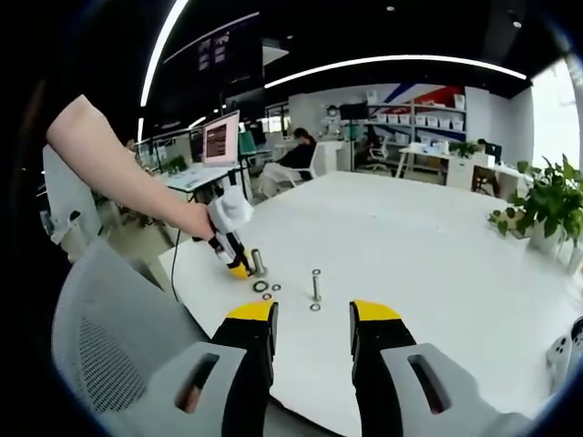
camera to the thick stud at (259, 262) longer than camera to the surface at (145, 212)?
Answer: Yes
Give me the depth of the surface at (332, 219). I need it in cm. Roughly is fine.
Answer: About 65 centimeters.
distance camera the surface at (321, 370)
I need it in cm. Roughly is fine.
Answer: That's 21 centimeters.
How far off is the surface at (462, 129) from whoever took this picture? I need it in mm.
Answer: The surface at (462, 129) sits about 3156 millimeters away.
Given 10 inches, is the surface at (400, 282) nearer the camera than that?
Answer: No
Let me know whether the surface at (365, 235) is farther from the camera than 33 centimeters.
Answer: Yes
